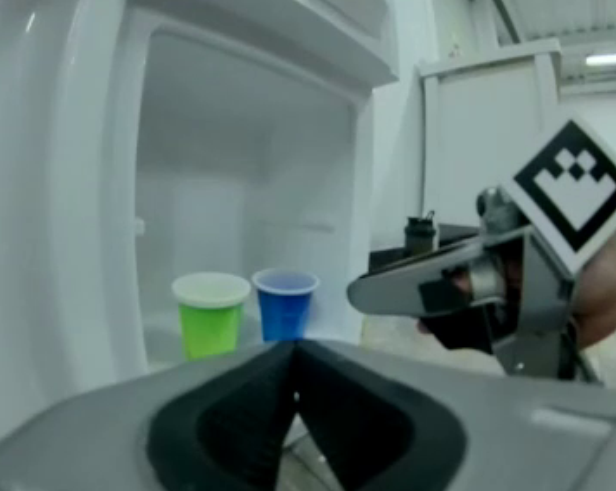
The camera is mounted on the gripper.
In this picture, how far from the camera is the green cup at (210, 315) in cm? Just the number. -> 22.0
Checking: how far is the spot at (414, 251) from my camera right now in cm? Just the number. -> 79.6
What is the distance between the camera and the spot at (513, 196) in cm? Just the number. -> 11.9
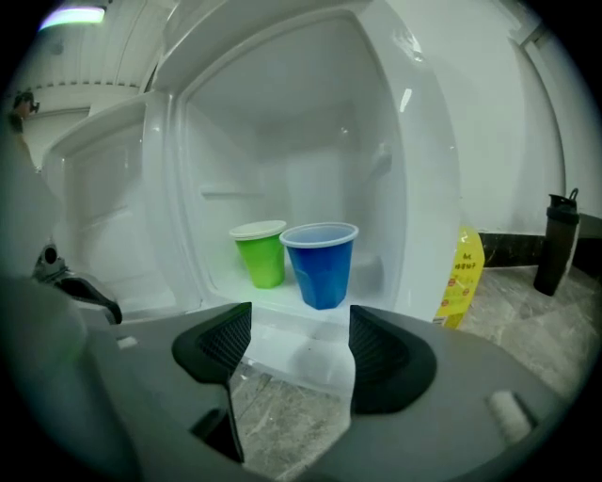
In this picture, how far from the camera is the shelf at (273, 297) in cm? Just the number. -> 16.1
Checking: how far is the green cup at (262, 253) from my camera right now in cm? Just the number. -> 16.0
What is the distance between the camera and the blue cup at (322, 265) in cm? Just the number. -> 11.7
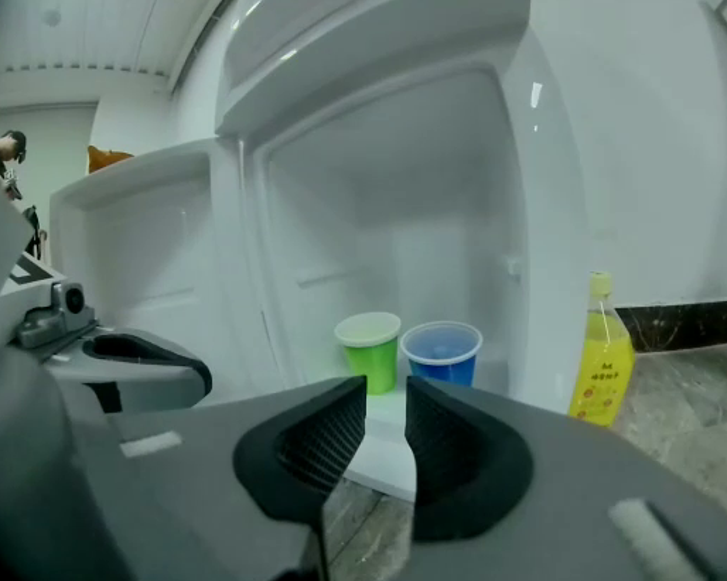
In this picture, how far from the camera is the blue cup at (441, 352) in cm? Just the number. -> 20.4
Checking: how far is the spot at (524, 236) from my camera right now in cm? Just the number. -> 11.3
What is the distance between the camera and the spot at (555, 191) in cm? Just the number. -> 8.3
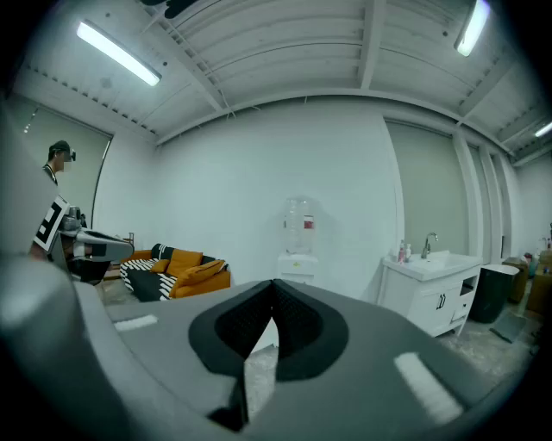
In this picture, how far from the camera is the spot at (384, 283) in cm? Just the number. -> 104.3
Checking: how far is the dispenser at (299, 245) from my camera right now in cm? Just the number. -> 106.4
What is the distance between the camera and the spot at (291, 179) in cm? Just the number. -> 141.3
